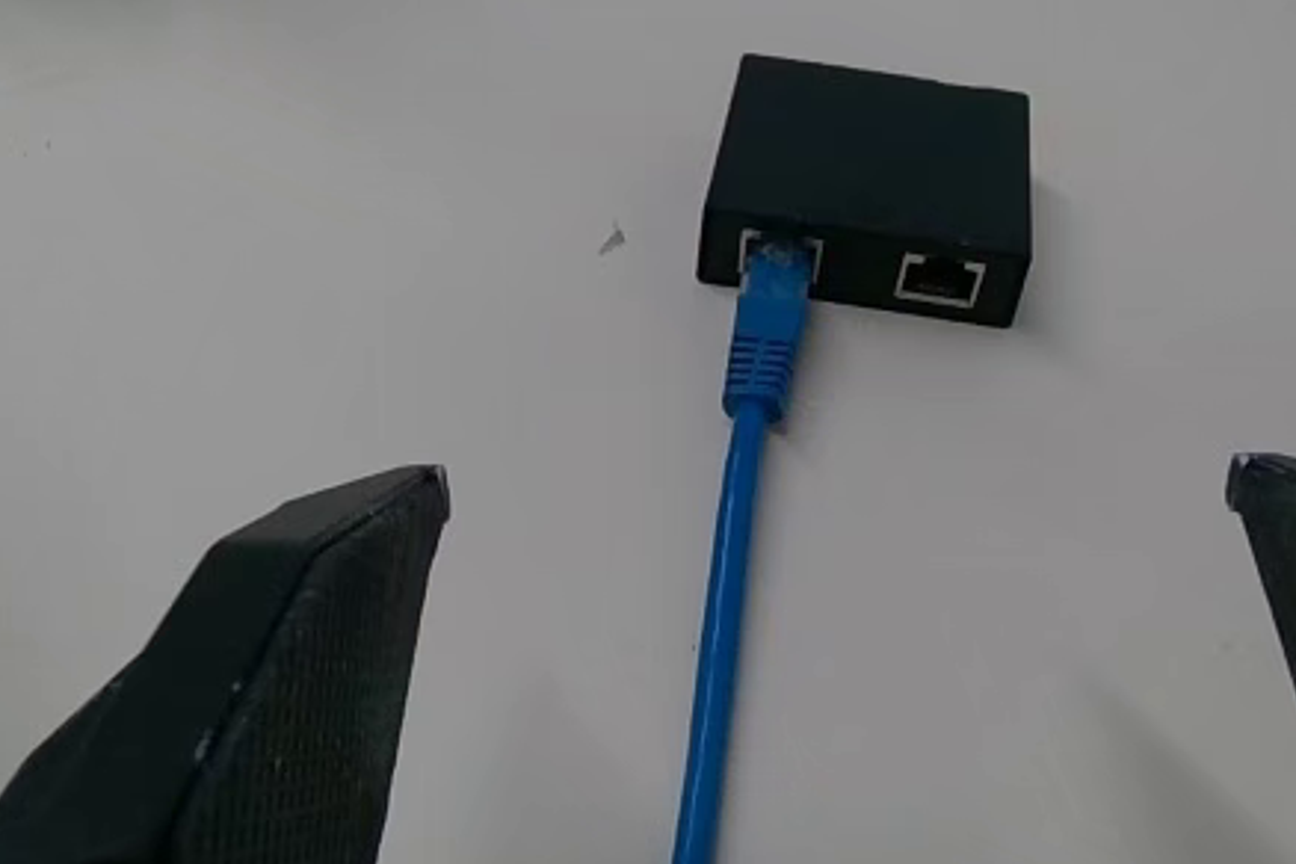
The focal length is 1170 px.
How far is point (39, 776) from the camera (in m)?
0.06
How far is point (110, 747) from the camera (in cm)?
6.1
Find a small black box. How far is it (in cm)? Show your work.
Pixel: (895, 173)
Endpoints: (713, 167), (1029, 213)
Size in pixels = √((1029 − 713)² + (213 − 167)²) = 319 px
Actual size ≈ 5.1 cm
Depth = focal length × actual size / size in pixels = 1170 × 5.1 / 319 = 18.7 cm
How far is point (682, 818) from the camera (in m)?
0.14
